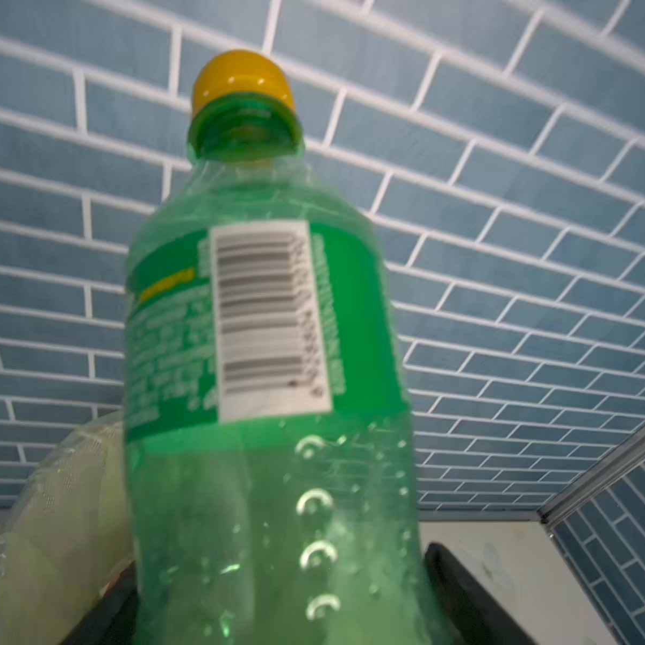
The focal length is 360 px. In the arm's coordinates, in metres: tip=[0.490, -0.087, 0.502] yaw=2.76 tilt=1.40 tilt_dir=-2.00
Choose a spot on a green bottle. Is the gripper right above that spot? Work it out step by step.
Green bottle: at (270, 417)
Going straight down, the gripper lands at: (287, 562)
Offset right in the picture ≈ -0.018 m
Offset up in the picture ≈ -0.005 m (measured in the arm's xy plane; from this camera angle, the point appears above the landing spot)
Picture right, in the arm's axes = (cos(yaw), sin(yaw)) = (cos(2.76), sin(2.76)) = (-0.928, 0.372)
Picture up, in the arm's axes = (-sin(yaw), cos(yaw)) = (-0.372, -0.928)
Move = offset right · picture right + offset up · picture up = -0.018 · (-0.928, 0.372) + (-0.005) · (-0.372, -0.928) = (0.019, -0.002) m
Goal = tip + move = (0.490, -0.087) + (0.019, -0.002) = (0.509, -0.089) m
Distance to move = √(0.019² + (-0.002)²) = 0.019 m
Lined up (within 0.02 m)? 0.019 < 0.02, so yes
